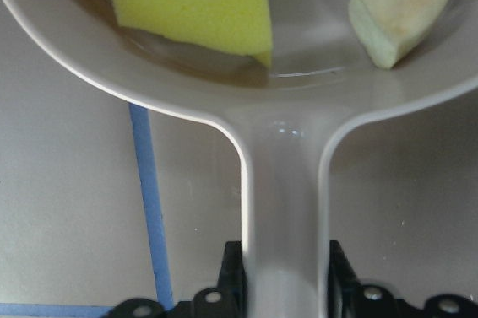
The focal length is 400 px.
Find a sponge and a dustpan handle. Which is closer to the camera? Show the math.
Sponge: pixel (198, 6), depth ≈ 16.6 cm
Dustpan handle: pixel (282, 217), depth ≈ 14.0 cm
Compare the depths: 14.0 < 16.6
Closer: dustpan handle
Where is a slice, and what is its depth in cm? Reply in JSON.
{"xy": [399, 6], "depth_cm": 16.0}
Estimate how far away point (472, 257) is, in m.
0.217
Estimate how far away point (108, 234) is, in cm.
23.2
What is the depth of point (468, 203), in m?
0.208
